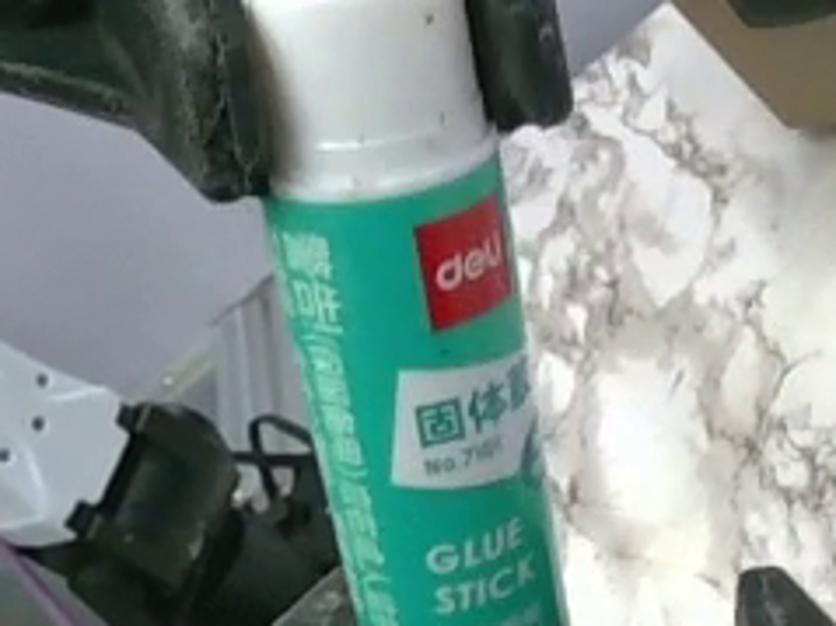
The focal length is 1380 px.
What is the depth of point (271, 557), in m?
0.640
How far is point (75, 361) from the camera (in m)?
0.890
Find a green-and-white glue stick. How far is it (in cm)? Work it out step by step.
Location: (386, 211)
Endpoints: (302, 365), (523, 330)
Size in the image = sqrt((523 - 302)^2 + (365 - 330)^2) = 224 px
Physical size: about 1.7 cm
Distance = focal length * physical size / size in the image = 1380 * 1.7 / 224 = 10.5 cm
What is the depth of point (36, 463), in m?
0.540
